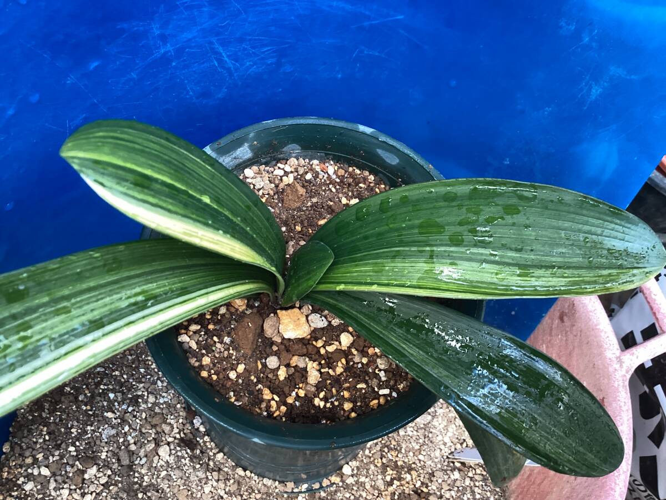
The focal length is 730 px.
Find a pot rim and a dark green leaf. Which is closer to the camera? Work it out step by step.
Pot rim: pixel (272, 426), depth ~ 32.4 cm
Dark green leaf: pixel (489, 379), depth ~ 27.7 cm
Comparison: 27.7 < 32.4
Closer to the camera: dark green leaf
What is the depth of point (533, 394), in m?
0.274
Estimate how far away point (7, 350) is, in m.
0.226
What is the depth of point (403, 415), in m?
0.326
